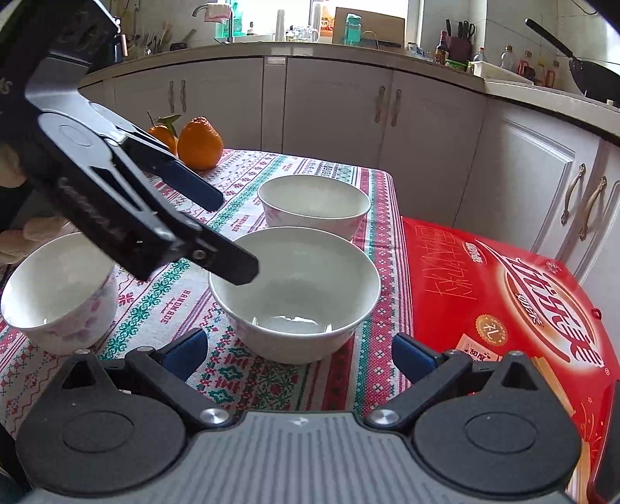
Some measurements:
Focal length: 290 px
**Question:** Check: the point at [97, 68] nearer than 69 cm to camera?
**Answer:** nope

**Question:** Straight-line distance, the point at [97, 68] to the point at [539, 312] (cm)?
**Answer:** 178.0

**Question:** how far apart the point at [337, 72] and the point at [183, 264]
Report lengths in cm.
**Answer:** 94.0

**Question:** In this image, is the point at [183, 264] over 61 cm away from the camera?
**Answer:** nope

**Question:** How far does the camera sit from the point at [539, 312] (cm)?
**Answer:** 25.3

**Question:** Say how far the point at [104, 272] is from the point at [349, 130]. Report lengths in cm.
**Answer:** 100.2

**Question:** Camera distance of the point at [337, 72] (cm)?
**Answer:** 85.9

